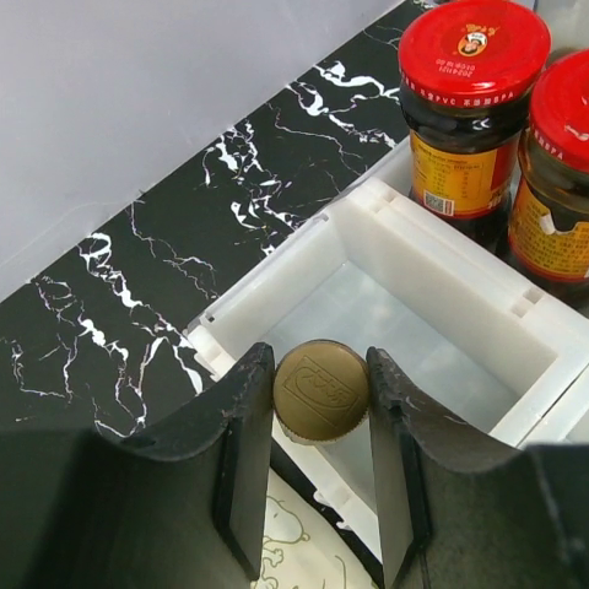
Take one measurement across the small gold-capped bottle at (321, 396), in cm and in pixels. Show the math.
Physical size ≈ 2.8 cm
Edge pixels: (317, 340), (325, 443)
Size in pixels = √((325 − 317)² + (443 − 340)²) = 103 px
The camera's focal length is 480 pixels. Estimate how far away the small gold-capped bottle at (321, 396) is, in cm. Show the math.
Depth = focal length × physical size / size in pixels = 480 × 2.8 / 103 = 13.0 cm
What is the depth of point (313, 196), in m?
0.365
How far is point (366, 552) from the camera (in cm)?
23.2
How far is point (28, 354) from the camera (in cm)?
34.2
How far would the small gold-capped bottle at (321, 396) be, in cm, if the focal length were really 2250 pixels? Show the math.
Depth = focal length × physical size / size in pixels = 2250 × 2.8 / 103 = 61.2 cm
